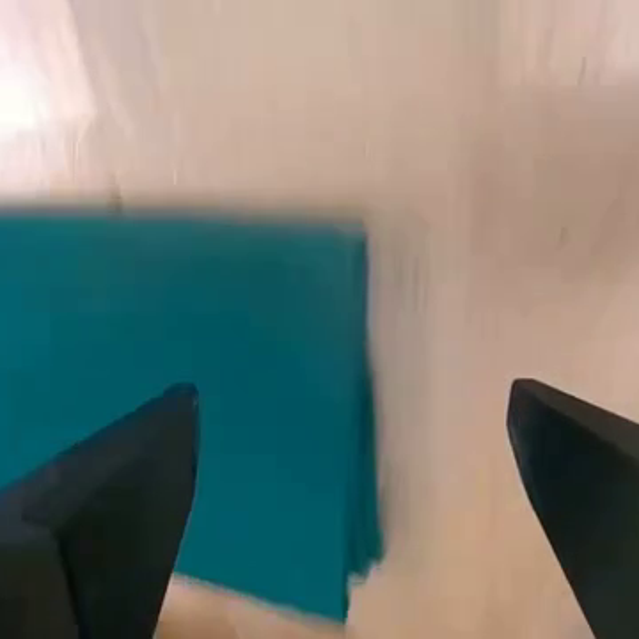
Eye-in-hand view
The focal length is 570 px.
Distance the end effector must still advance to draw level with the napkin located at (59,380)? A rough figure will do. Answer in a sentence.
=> The napkin located at (59,380) lies ahead of the gripper tips, along the gripper axis, by 67 millimetres.
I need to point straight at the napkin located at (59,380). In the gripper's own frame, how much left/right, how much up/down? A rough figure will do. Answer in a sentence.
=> It's 89 millimetres to the left and 27 millimetres down in the gripper's frame.
